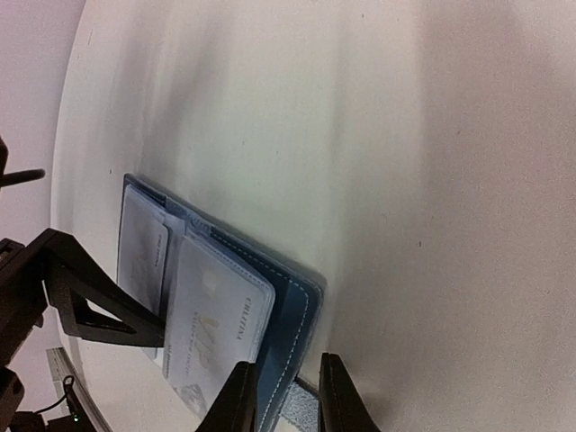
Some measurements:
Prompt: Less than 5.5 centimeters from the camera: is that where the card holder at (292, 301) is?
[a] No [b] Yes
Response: [a] No

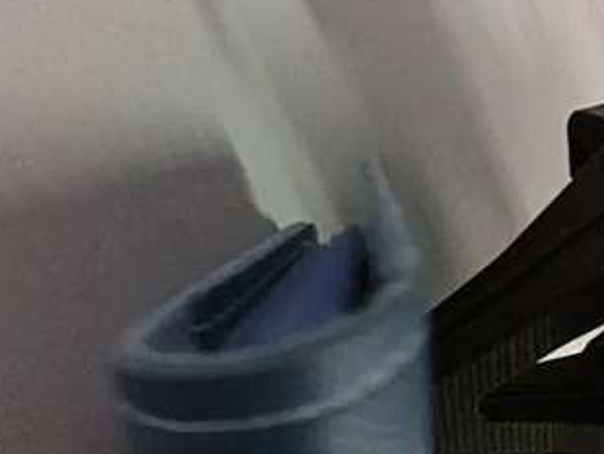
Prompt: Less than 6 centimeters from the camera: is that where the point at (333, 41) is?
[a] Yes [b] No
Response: [b] No

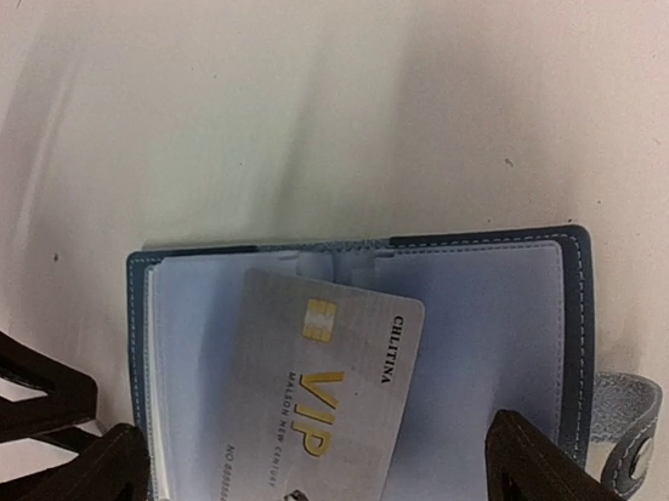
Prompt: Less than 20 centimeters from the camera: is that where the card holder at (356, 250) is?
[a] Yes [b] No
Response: [a] Yes

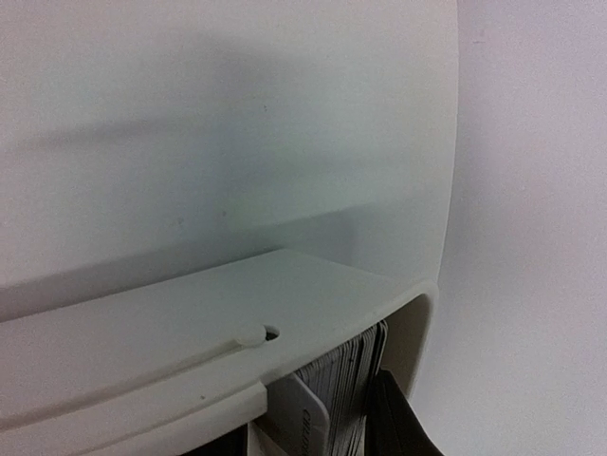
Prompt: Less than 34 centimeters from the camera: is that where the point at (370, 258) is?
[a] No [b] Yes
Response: [b] Yes

